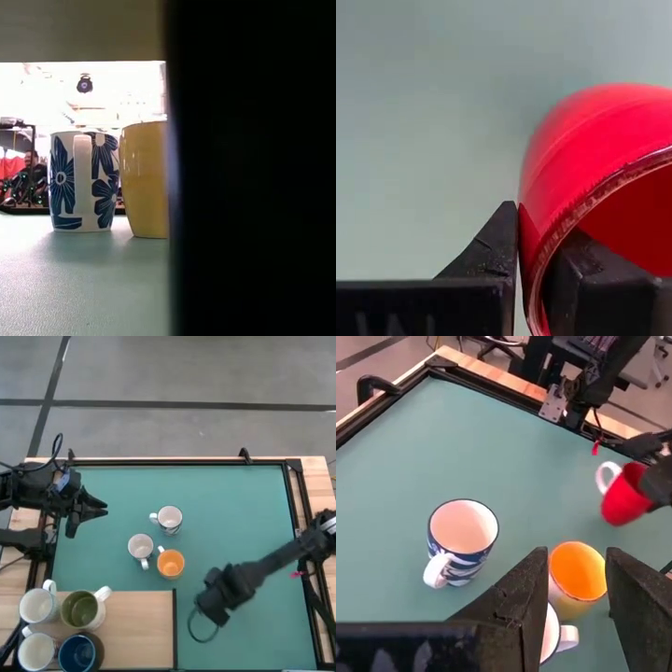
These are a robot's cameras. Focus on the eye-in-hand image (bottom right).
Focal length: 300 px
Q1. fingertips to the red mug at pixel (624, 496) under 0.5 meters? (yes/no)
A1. yes

